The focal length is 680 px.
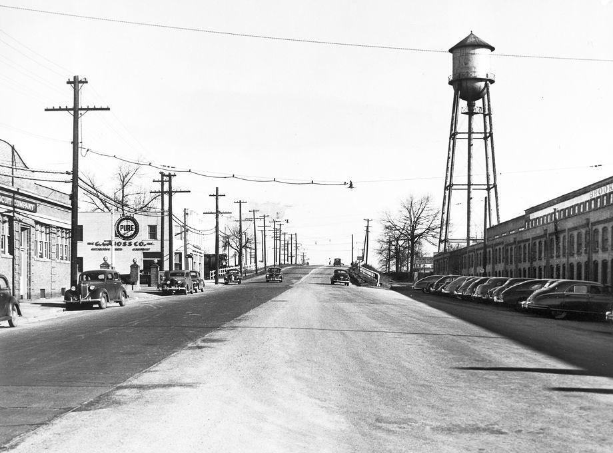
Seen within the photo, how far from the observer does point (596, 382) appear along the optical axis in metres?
9.98

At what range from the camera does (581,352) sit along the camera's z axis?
13609 mm

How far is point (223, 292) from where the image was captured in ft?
147

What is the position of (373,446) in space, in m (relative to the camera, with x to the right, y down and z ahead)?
(0.63, 2.08, 6.41)

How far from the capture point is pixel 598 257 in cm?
3984

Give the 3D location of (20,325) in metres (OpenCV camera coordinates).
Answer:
(-9.08, 3.14, 21.50)

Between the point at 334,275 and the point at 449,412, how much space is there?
5837cm

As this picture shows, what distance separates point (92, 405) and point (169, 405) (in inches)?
38.8

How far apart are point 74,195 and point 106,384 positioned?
2311cm

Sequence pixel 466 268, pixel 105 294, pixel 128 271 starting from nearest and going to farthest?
pixel 105 294 → pixel 128 271 → pixel 466 268

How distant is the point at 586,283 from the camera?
23938 millimetres

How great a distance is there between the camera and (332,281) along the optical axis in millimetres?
66062

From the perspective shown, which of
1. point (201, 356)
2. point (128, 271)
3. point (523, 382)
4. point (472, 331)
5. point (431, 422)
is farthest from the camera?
point (128, 271)

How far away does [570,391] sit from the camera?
9188mm

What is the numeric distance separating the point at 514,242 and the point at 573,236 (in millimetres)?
14623

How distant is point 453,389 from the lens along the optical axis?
30.8 ft

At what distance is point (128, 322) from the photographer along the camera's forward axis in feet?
68.3

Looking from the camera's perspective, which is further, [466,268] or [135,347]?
[466,268]

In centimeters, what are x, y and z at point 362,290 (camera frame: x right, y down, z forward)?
(438, 495, 5269)

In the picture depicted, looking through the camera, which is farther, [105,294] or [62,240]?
[62,240]

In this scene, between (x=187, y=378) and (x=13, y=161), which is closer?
(x=187, y=378)

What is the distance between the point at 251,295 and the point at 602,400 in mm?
31568

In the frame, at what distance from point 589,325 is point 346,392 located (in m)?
15.0
